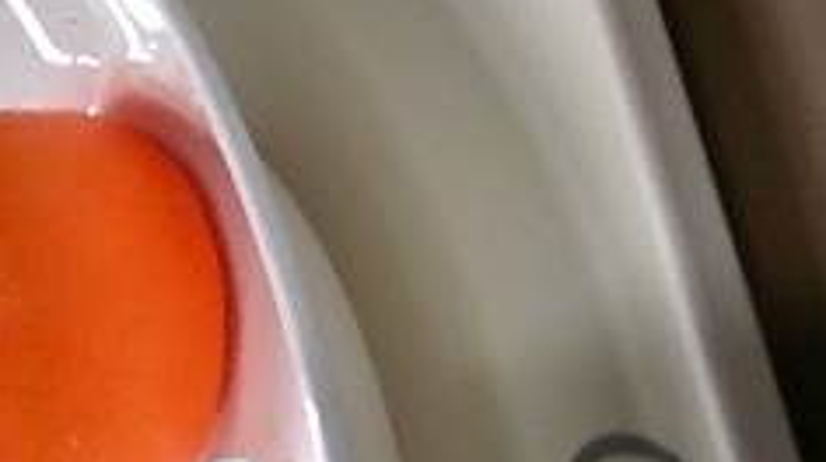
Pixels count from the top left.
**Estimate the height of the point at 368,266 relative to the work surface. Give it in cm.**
0

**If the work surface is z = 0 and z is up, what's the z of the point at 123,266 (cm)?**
4

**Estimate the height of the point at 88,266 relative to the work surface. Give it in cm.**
4

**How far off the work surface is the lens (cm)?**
10

